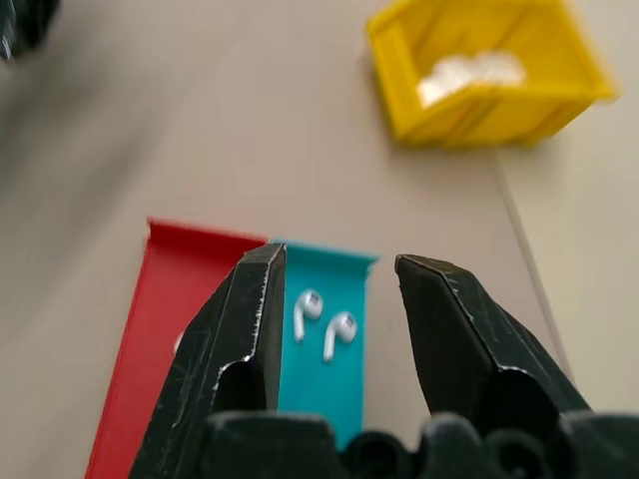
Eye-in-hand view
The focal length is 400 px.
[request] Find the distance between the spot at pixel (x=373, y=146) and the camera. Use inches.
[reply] Roughly 12.9 inches.
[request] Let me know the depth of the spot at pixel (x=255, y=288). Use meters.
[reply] Estimated at 0.071 meters.
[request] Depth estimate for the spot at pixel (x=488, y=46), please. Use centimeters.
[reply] The depth is 37.6 centimeters.
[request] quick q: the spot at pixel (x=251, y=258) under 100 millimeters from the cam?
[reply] yes
